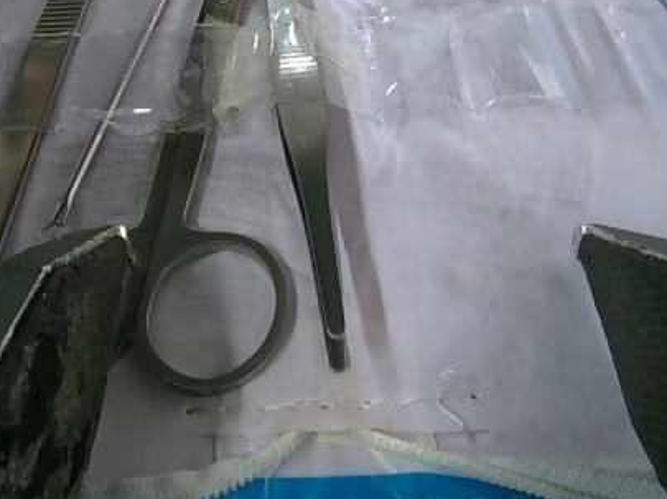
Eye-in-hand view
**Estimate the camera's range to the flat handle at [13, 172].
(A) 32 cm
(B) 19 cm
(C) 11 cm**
C

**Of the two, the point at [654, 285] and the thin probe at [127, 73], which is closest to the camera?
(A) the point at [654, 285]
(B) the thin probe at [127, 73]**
A

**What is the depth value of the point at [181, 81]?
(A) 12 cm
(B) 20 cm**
A

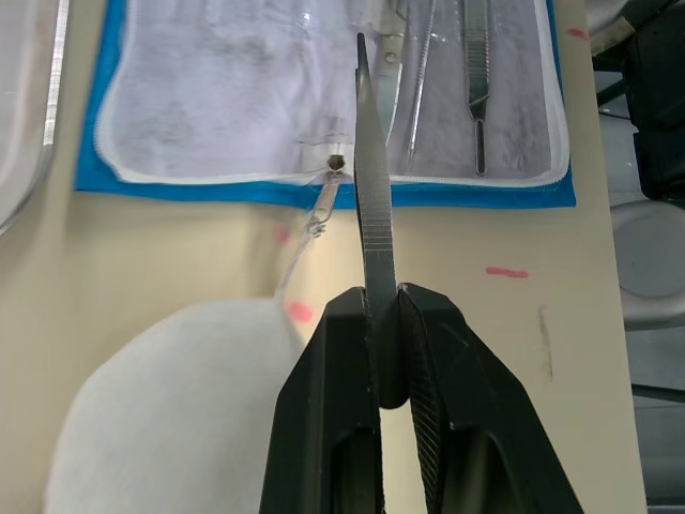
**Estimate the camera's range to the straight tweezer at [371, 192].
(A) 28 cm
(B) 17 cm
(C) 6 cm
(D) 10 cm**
D

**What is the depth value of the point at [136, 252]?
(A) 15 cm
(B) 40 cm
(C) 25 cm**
A

